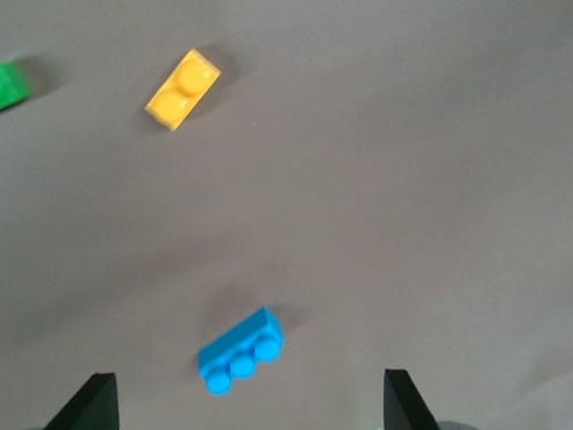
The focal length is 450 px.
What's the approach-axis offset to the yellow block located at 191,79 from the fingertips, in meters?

In the pointing direction, the distance still to close between the jaws and the yellow block located at 191,79 is 0.214 m.

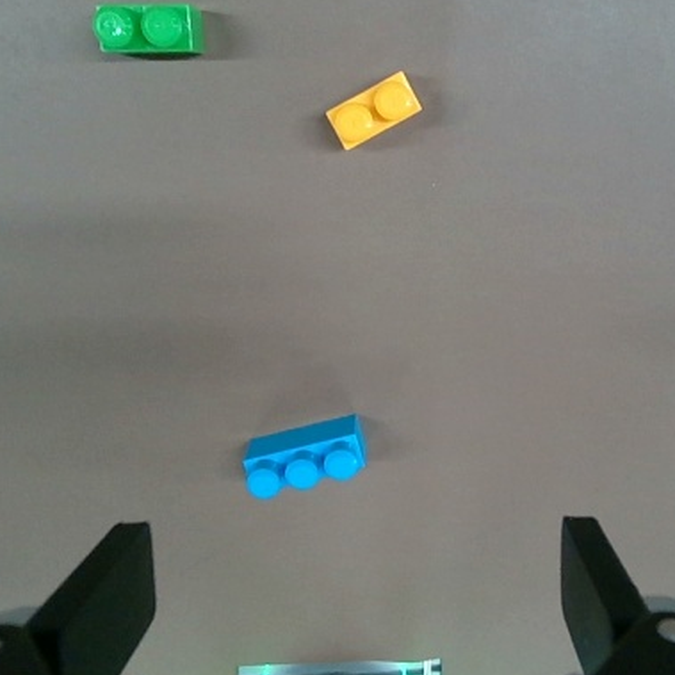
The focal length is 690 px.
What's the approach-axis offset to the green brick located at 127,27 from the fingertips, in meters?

In the pointing direction, the distance still to close between the jaws and the green brick located at 127,27 is 0.306 m.

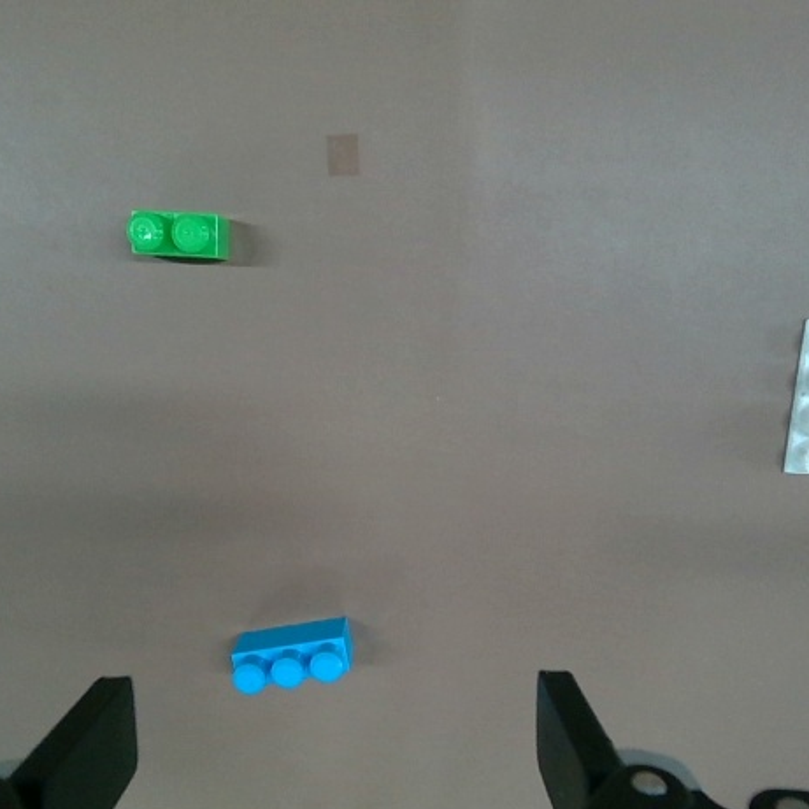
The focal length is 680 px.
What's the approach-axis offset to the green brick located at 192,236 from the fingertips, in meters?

In the pointing direction, the distance still to close between the jaws and the green brick located at 192,236 is 0.330 m.

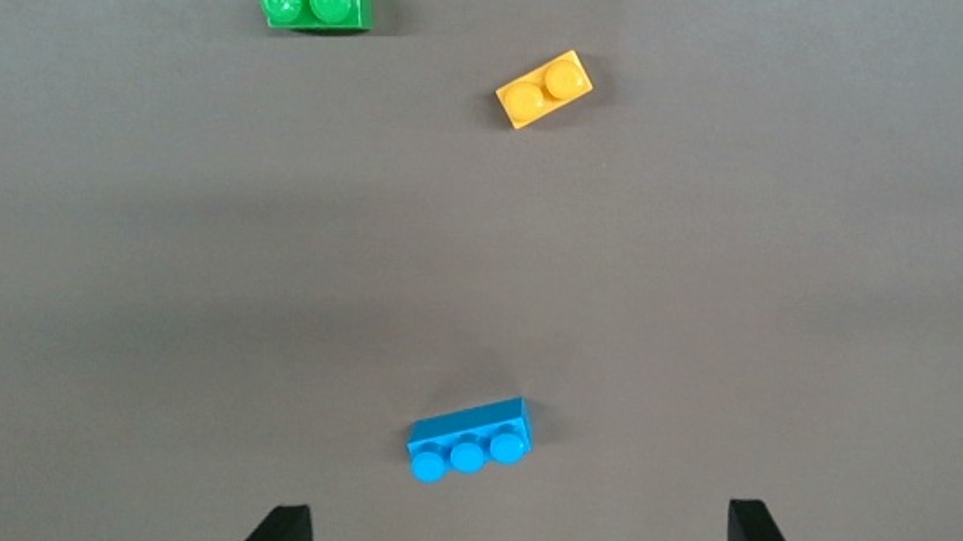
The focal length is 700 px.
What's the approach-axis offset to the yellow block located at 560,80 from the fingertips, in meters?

In the pointing direction, the distance still to close between the jaws and the yellow block located at 560,80 is 0.328 m.

